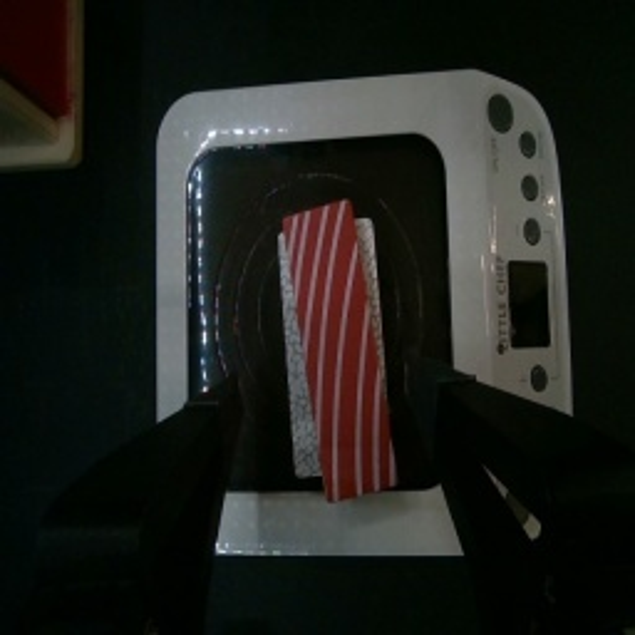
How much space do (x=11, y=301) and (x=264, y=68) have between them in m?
0.142

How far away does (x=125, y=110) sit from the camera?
0.176 meters

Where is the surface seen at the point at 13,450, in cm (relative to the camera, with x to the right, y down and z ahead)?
(-14.1, 4.5, 17.7)

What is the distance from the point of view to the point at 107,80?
0.583 ft

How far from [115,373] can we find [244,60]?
0.392 ft

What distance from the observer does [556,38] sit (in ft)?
0.530

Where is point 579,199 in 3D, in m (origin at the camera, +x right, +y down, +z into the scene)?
(0.108, -0.038, 0.160)

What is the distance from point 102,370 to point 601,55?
0.238 m

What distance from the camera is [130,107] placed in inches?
6.92

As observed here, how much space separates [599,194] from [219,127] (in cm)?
15.9

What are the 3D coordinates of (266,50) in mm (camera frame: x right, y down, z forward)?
(-23, -89, 171)

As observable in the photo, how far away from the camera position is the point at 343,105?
0.519 feet

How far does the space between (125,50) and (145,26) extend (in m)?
0.013

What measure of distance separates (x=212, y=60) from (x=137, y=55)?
0.117ft

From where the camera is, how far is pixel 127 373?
173mm

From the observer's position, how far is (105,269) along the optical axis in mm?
175

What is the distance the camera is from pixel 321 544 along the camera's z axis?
151mm

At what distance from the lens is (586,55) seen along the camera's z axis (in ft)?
0.528
